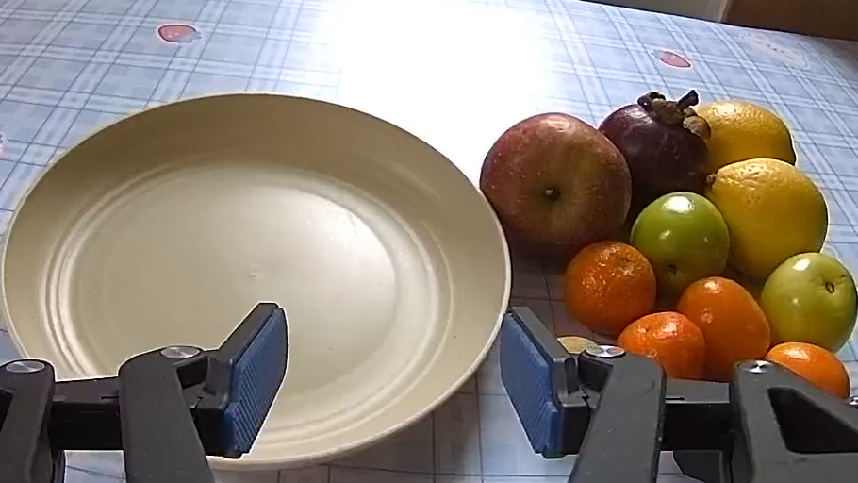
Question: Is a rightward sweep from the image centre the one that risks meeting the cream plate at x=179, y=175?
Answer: No

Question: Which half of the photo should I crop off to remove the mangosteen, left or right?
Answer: Right

